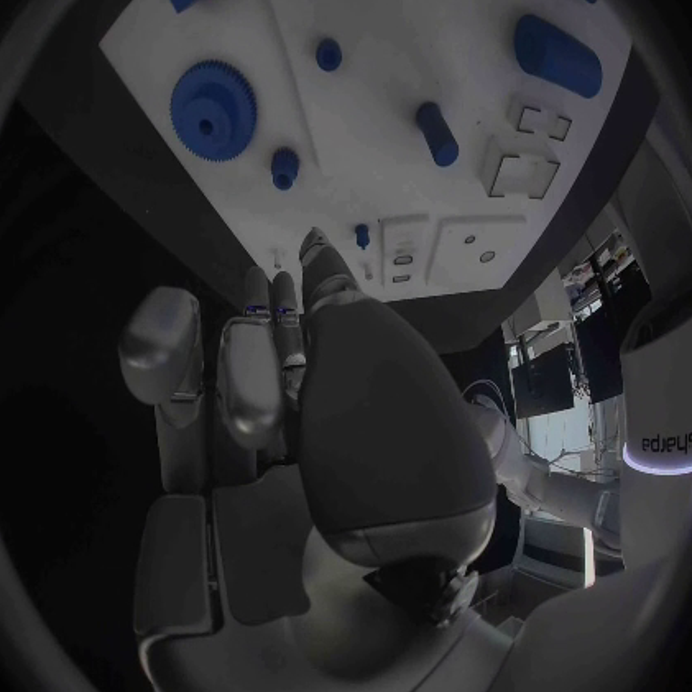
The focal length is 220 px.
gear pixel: [211, 107]
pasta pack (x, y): not in this picture
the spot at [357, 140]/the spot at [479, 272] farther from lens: spot at [479, 272]
